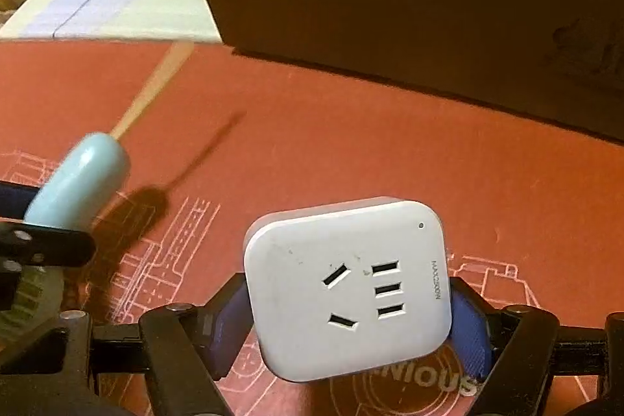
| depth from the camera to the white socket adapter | 0.114 m. |
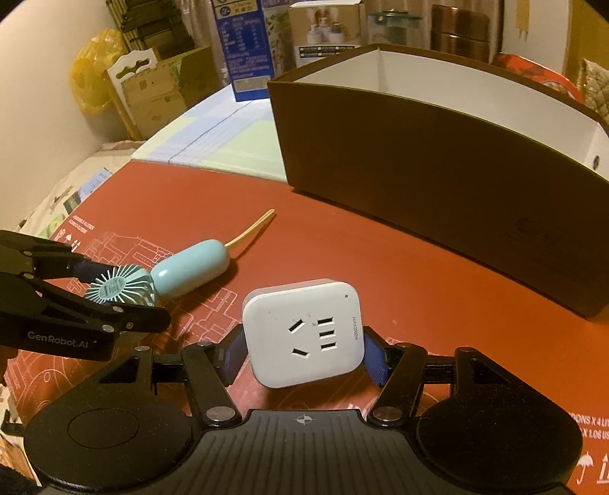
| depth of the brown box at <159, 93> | 0.942 m. |
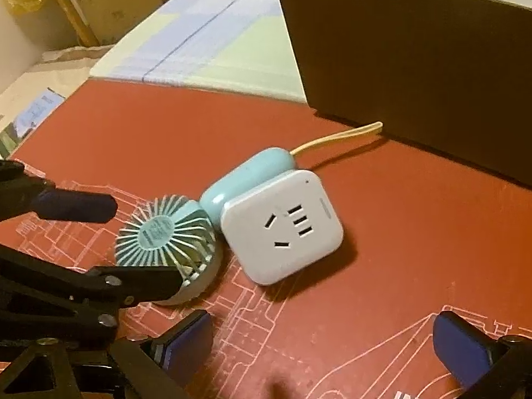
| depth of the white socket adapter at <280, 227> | 0.208 m. |
